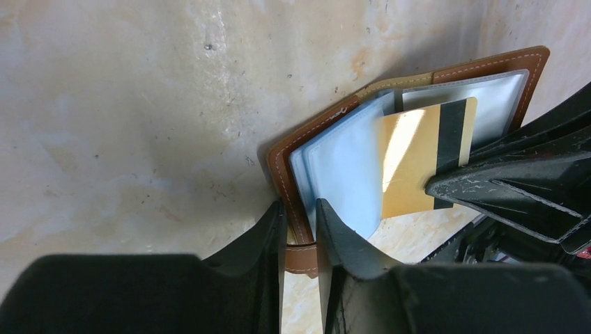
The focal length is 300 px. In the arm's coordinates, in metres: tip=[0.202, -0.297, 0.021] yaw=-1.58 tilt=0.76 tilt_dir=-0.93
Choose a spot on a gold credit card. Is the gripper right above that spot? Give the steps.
Gold credit card: at (412, 160)
Where the gripper would land: (300, 205)
Gap right in the image ≈ 0.074 m
Gap up in the image ≈ 0.009 m
Image right, in the arm's axes = (cos(yaw), sin(yaw)) = (cos(-1.58), sin(-1.58)) = (-0.009, -1.000)
Image up, in the arm's axes = (-sin(yaw), cos(yaw)) = (1.000, -0.009)
Move = gap right × image right + gap up × image up = 0.074 × (-0.009, -1.000) + 0.009 × (1.000, -0.009) = (0.008, -0.074) m
Target = tip + move = (0.202, -0.297) + (0.008, -0.074) = (0.210, -0.371) m
Length of the move = √(0.008² + (-0.074)²) = 0.074 m
Lined up (within 0.02 m)? 0.074 ≥ 0.02, so no
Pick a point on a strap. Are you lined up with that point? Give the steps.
Strap: at (300, 259)
Where the gripper would land: (300, 205)
Gap right in the image ≈ 0.000 m
Gap up in the image ≈ -0.036 m
Image right, in the arm's axes = (cos(yaw), sin(yaw)) = (cos(-1.58), sin(-1.58)) = (-0.009, -1.000)
Image up, in the arm's axes = (-sin(yaw), cos(yaw)) = (1.000, -0.009)
Move = gap right × image right + gap up × image up = 0.000 × (-0.009, -1.000) + (-0.036) × (1.000, -0.009) = (-0.036, 0.000) m
Target = tip + move = (0.202, -0.297) + (-0.036, 0.000) = (0.166, -0.297) m
Length of the move = √((-0.036)² + 0.000²) = 0.036 m
Lined up (within 0.02 m)? 0.036 ≥ 0.02, so no
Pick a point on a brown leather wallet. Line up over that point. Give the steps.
Brown leather wallet: at (290, 146)
Where the gripper would land: (300, 205)
Gap right in the image ≈ -0.003 m
Gap up in the image ≈ 0.031 m
Image right, in the arm's axes = (cos(yaw), sin(yaw)) = (cos(-1.58), sin(-1.58)) = (-0.009, -1.000)
Image up, in the arm's axes = (-sin(yaw), cos(yaw)) = (1.000, -0.009)
Move = gap right × image right + gap up × image up = -0.003 × (-0.009, -1.000) + 0.031 × (1.000, -0.009) = (0.031, 0.003) m
Target = tip + move = (0.202, -0.297) + (0.031, 0.003) = (0.233, -0.294) m
Length of the move = √(0.031² + 0.003²) = 0.031 m
Lined up to begin with (within 0.02 m)? 0.031 ≥ 0.02, so no
